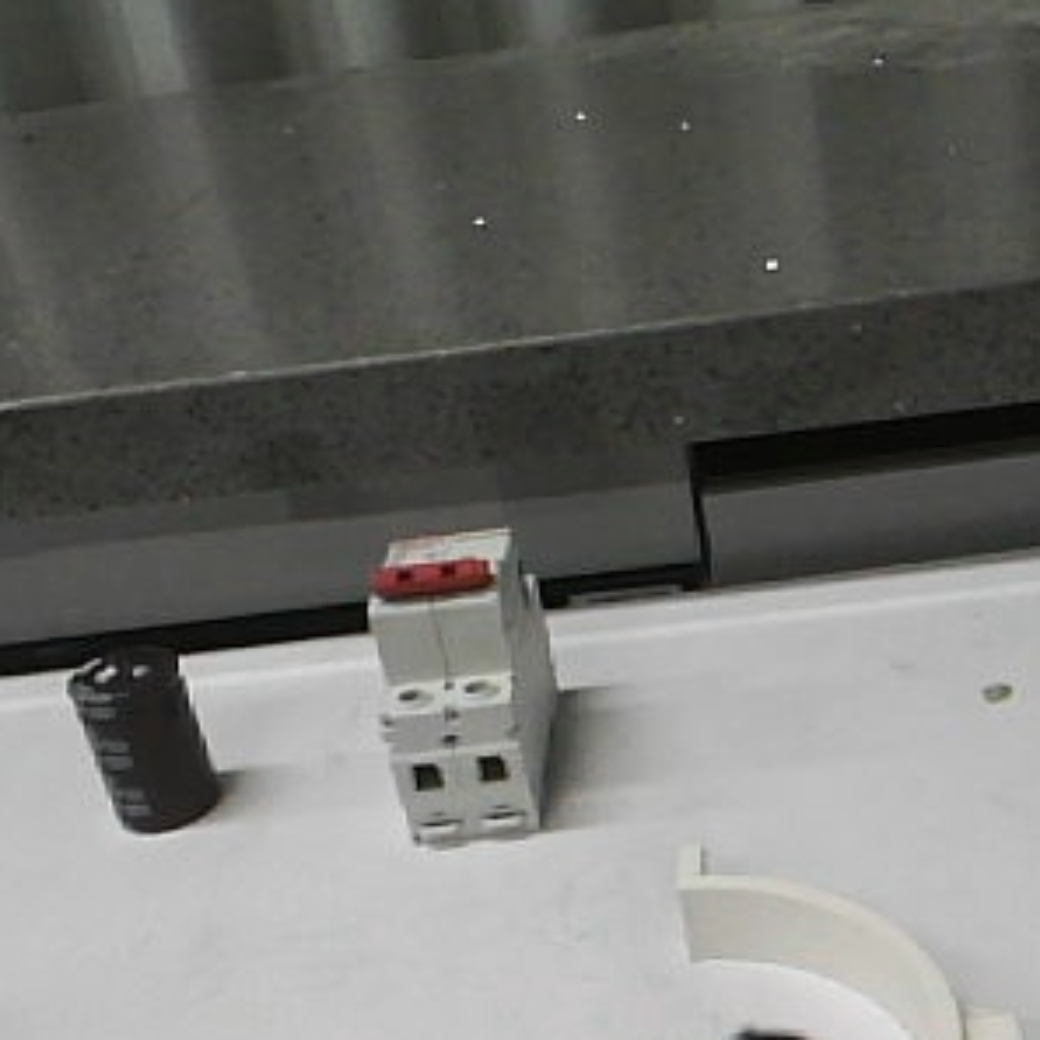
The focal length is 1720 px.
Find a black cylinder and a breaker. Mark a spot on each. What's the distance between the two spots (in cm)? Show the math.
Black cylinder: at (127, 695), depth ~ 47.7 cm
Breaker: at (460, 628), depth ~ 45.4 cm
Offset in the image plane ~ 9.6 cm
Depth offset = 47.7 - 45.4 = 2.3 cm
Distance = sqrt(offset in the image plane**2 + depth offset**2) = sqrt(9.6**2 + 2.3**2) = 9.9 cm
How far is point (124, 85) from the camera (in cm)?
109.3
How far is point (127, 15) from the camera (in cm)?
106.4
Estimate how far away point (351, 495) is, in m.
0.57
